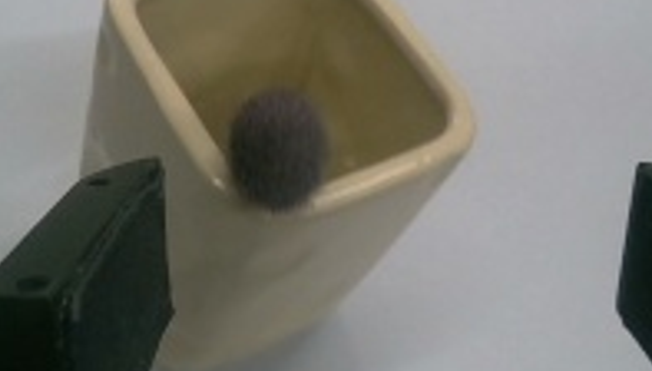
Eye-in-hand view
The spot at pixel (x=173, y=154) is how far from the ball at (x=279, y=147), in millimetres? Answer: 39mm
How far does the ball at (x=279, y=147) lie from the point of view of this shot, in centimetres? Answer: 13.4cm
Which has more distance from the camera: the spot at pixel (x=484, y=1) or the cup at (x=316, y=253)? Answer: the spot at pixel (x=484, y=1)
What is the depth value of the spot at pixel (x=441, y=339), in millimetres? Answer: 283mm
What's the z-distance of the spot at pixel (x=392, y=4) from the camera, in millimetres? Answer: 206mm
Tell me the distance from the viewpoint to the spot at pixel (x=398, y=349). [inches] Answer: 10.8in
